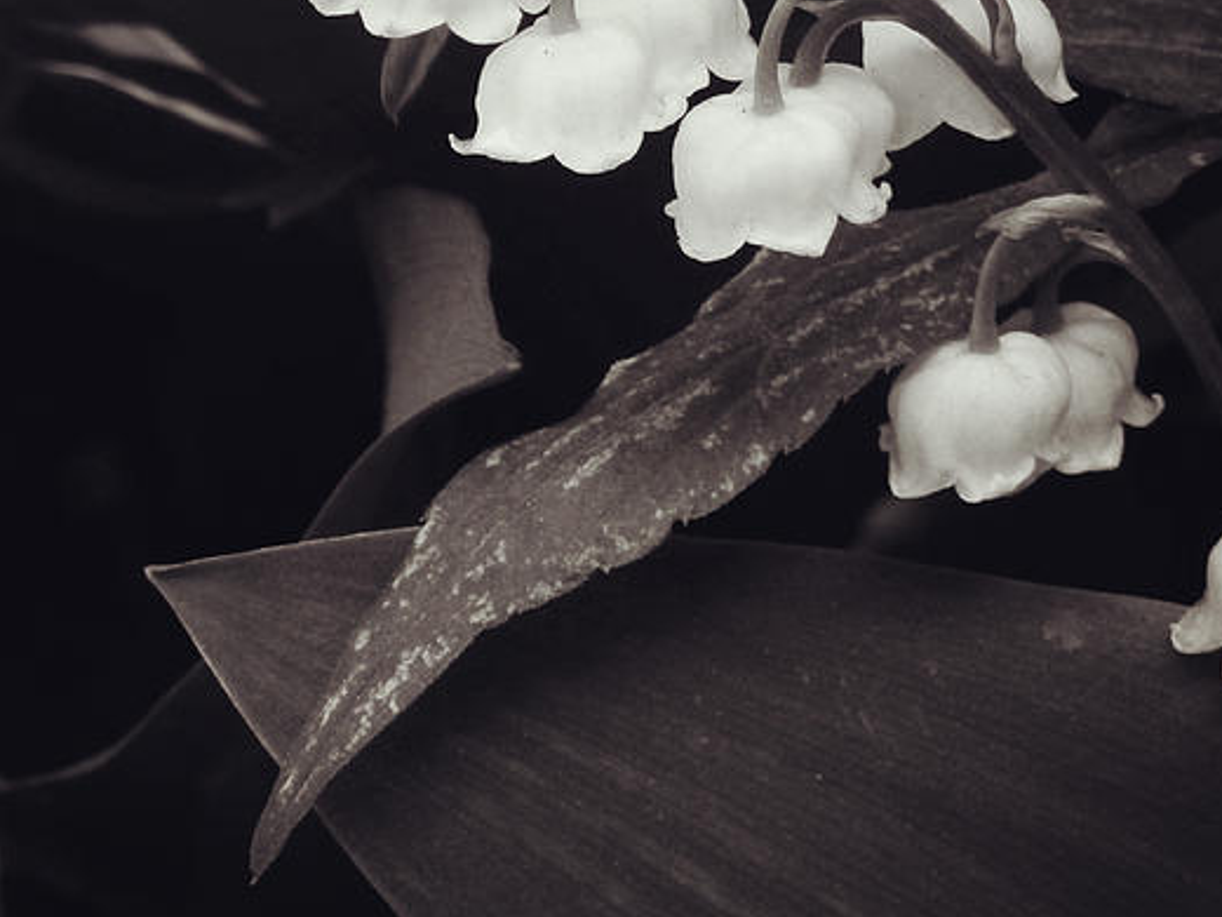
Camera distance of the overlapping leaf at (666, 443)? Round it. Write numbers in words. Eleven centimetres
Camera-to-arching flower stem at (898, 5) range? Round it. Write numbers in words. Ten centimetres
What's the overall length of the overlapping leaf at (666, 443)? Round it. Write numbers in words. Four centimetres
